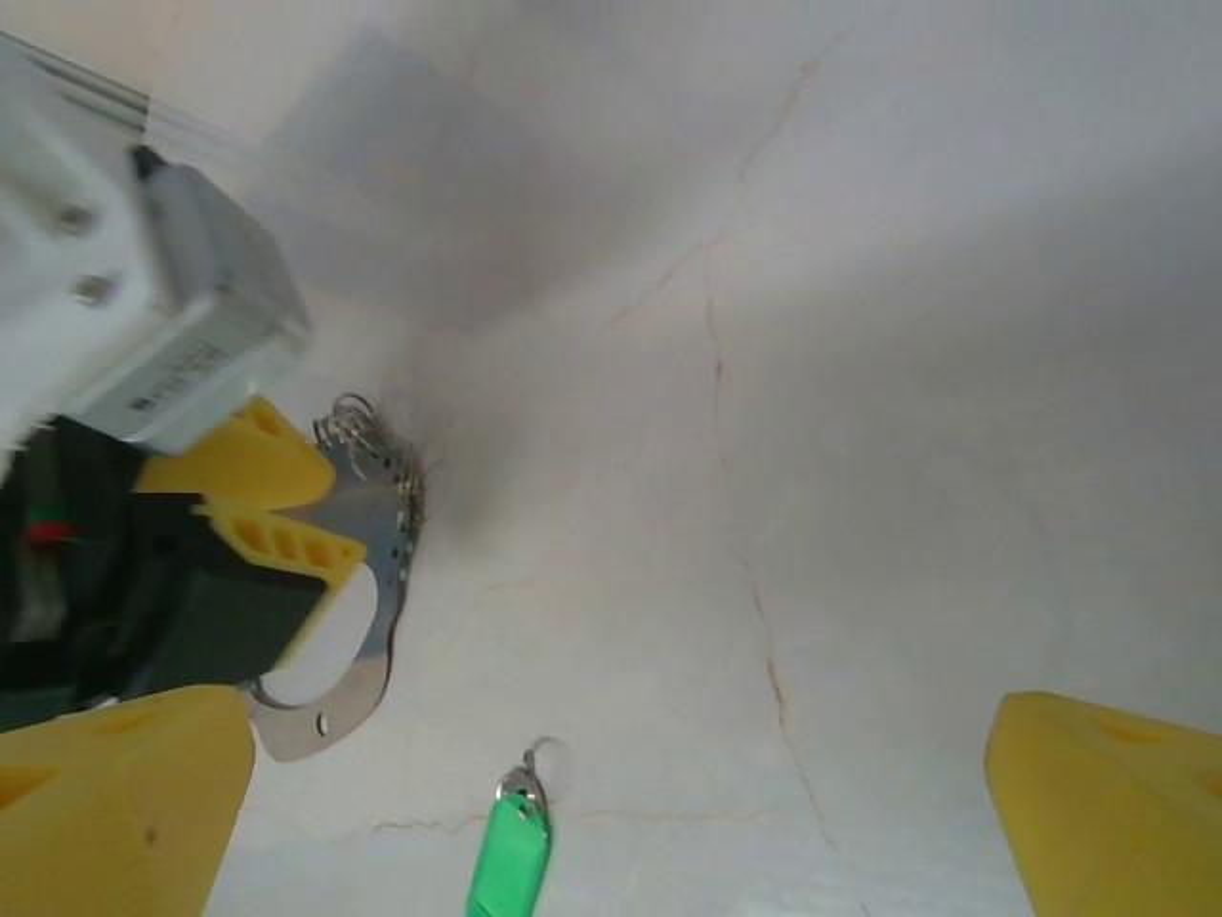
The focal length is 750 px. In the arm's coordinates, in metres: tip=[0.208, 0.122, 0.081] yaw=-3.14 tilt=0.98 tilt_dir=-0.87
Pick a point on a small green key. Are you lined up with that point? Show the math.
Small green key: at (510, 868)
Going straight down, the gripper lands at: (876, 693)
Error right in the picture ≈ -0.106 m
Error up in the picture ≈ -0.053 m
Picture right, in the arm's axes = (cos(yaw), sin(yaw)) = (cos(-3.14), sin(-3.14)) = (-1.000, -0.002)
Picture up, in the arm's axes = (-sin(yaw), cos(yaw)) = (0.002, -1.000)
Move = error right × picture right + error up × picture up = -0.106 × (-1.000, -0.002) + (-0.053) × (0.002, -1.000) = (0.106, 0.053) m
Goal = tip + move = (0.208, 0.122) + (0.106, 0.053) = (0.314, 0.175) m
Length of the move = √(0.106² + 0.053²) = 0.119 m
Lined up (within 0.02 m)? 0.119 ≥ 0.02, so no
